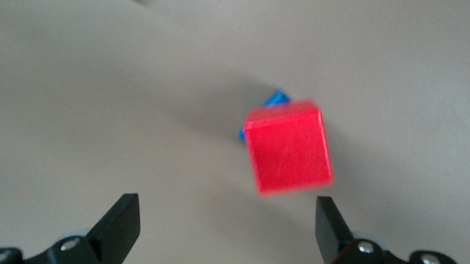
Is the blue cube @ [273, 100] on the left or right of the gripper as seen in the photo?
Right.
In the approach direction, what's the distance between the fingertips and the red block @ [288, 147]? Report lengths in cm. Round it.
2cm.
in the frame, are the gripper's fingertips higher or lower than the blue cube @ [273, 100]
Lower.
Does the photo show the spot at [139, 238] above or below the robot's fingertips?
Below.
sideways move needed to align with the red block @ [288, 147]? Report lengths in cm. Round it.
Right: 3cm.
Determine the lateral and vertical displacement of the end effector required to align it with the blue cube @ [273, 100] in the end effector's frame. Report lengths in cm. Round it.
Right: 3cm, then up: 4cm.
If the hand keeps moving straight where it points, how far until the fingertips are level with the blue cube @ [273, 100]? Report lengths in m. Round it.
0.09m.
